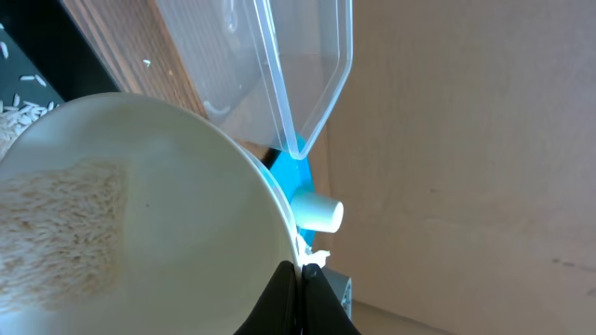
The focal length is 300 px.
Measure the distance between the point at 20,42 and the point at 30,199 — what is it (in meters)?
0.091

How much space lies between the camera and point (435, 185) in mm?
669

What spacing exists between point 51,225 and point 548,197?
29.01 inches

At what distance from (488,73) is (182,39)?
1.492ft

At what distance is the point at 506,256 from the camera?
0.728 m

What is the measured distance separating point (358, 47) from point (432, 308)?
93.9 cm

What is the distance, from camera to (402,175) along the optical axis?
27.03 inches

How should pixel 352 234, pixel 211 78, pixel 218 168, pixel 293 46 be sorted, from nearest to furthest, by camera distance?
1. pixel 218 168
2. pixel 211 78
3. pixel 293 46
4. pixel 352 234

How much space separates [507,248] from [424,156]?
12.89 inches

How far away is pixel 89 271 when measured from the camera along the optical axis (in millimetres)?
130

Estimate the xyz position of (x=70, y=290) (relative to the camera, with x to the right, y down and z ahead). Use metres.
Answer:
(-0.096, 0.051, 0.125)

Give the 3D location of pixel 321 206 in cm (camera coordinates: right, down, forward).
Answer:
(4.0, 6.6, 53.3)

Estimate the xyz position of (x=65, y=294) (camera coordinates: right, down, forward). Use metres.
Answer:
(-0.097, 0.052, 0.124)

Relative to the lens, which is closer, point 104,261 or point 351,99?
point 104,261

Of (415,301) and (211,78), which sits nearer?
(211,78)

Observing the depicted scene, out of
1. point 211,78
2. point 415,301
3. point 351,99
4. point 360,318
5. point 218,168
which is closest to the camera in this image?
point 218,168

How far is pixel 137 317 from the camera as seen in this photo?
0.131 m

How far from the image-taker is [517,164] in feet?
1.821

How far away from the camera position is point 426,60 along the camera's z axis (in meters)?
0.497

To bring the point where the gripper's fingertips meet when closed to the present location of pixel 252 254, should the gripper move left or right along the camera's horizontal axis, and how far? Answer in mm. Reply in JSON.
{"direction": "left", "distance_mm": 18}

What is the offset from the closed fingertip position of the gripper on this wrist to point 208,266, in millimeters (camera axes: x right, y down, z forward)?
(-39, 9, 37)

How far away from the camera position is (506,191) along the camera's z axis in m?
0.604

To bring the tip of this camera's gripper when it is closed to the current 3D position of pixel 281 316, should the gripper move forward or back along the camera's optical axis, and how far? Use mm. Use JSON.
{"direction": "back", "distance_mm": 35}

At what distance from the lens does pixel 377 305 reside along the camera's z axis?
1.201 meters

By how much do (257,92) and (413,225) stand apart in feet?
2.229

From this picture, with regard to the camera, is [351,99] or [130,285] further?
[351,99]

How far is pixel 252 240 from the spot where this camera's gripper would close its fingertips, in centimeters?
3.4
